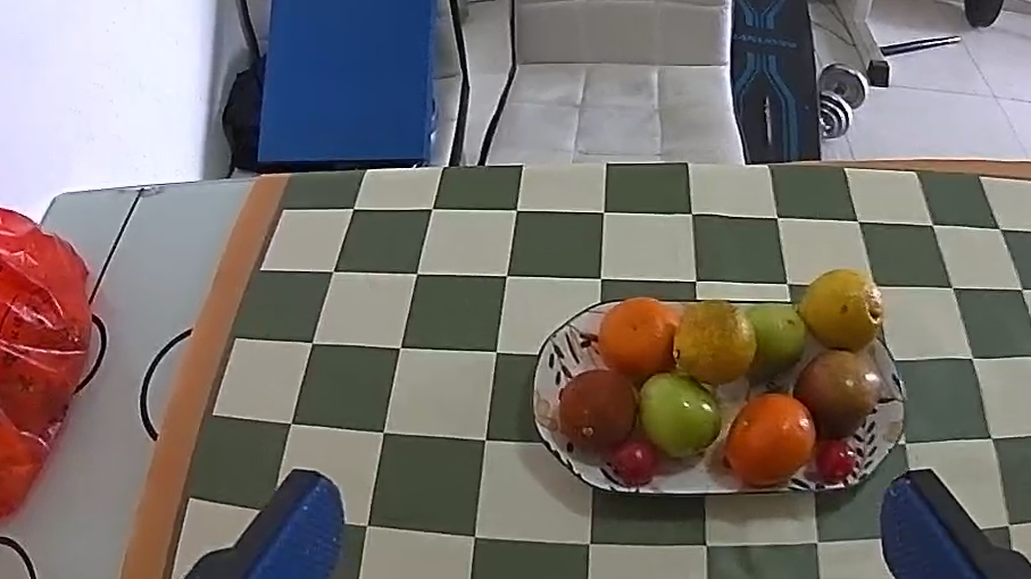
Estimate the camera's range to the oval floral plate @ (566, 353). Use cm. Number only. 51.7
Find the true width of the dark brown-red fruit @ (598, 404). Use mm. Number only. 52
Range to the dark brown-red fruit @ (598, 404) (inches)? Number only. 17.7
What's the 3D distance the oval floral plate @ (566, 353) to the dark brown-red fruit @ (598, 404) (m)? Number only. 0.076
